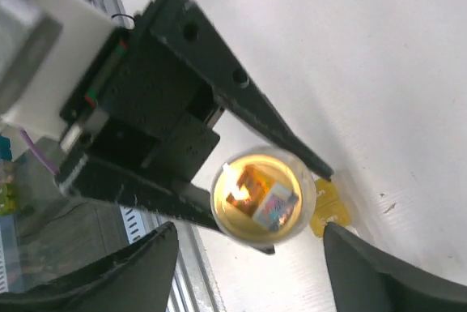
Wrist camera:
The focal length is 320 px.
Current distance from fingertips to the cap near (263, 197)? Approximately 28 millimeters.
